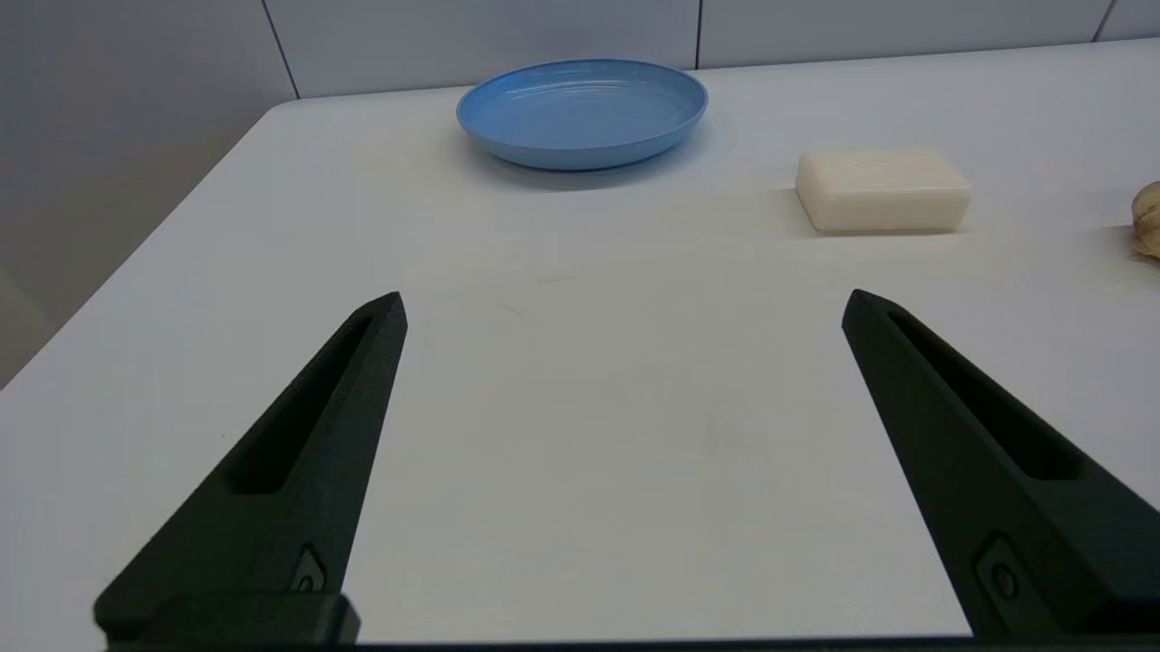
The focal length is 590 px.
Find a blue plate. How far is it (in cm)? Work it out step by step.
Position in the image: (582, 114)
Edges: (459, 120), (704, 109)
Apparent size = sqrt((704 - 459)^2 + (120 - 109)^2) = 245 px
Physical size ≈ 19.4 cm
Distance from the camera = focal length * physical size / apparent size = 590 * 19.4 / 245 = 46.7 cm
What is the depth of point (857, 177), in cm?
34.6
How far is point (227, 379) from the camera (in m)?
0.288
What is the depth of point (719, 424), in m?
0.248
